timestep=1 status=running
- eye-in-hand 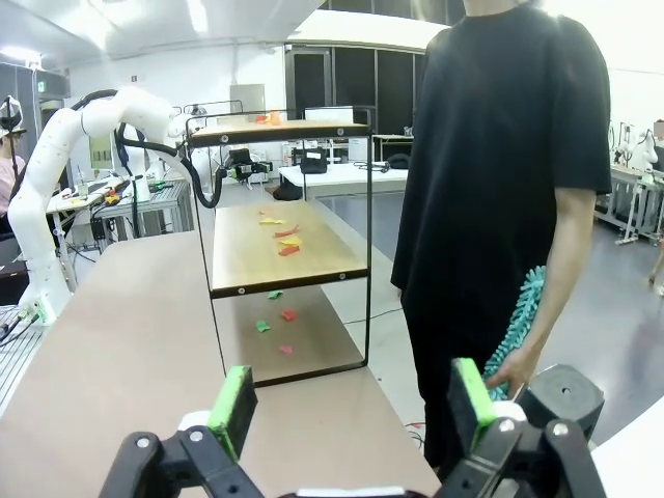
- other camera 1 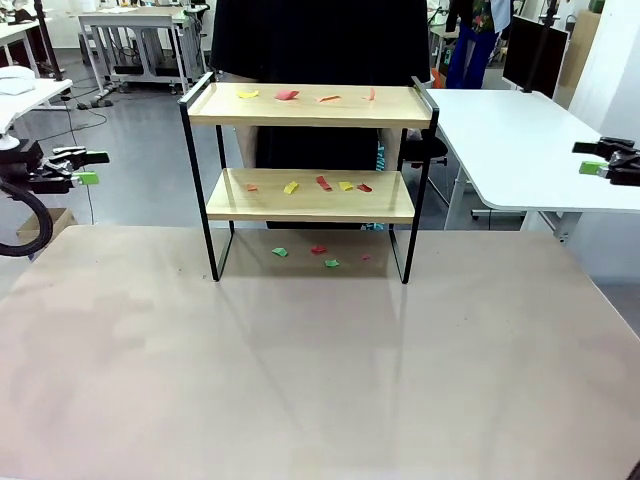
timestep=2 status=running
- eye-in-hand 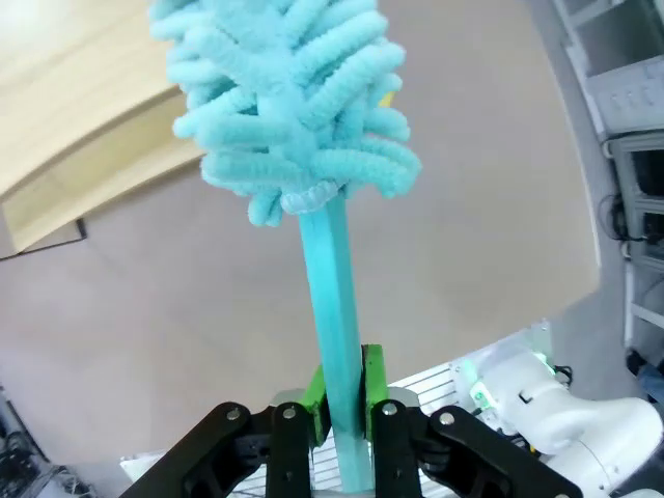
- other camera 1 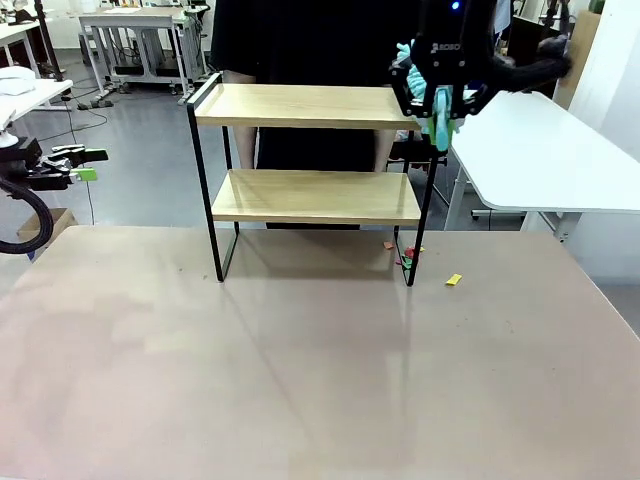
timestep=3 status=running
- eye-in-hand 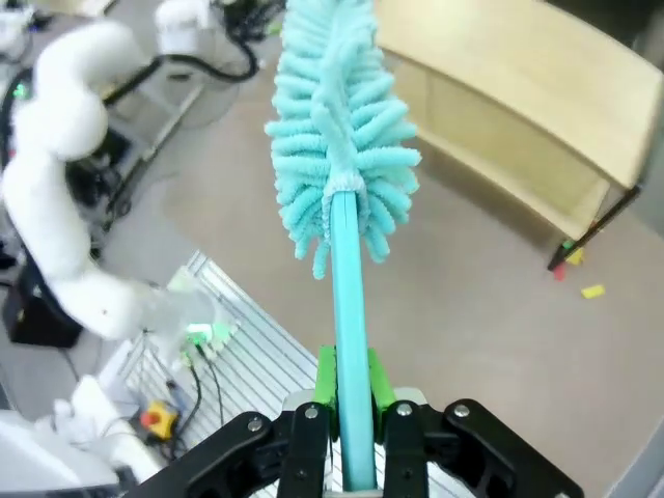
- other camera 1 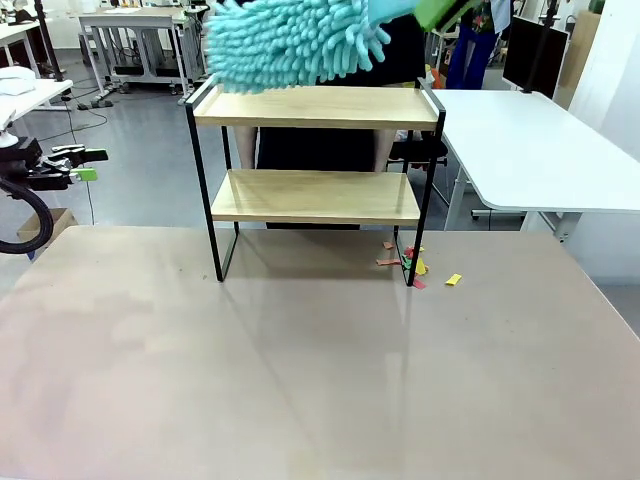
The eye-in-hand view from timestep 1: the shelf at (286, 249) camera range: 21in
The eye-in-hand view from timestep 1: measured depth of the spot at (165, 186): 104in
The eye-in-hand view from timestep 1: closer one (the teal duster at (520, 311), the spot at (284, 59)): the teal duster at (520, 311)
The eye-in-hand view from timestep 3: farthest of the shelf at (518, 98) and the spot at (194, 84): the spot at (194, 84)
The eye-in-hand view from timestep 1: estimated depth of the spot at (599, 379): 58in
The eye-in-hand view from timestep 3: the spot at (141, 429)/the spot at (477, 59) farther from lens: the spot at (141, 429)
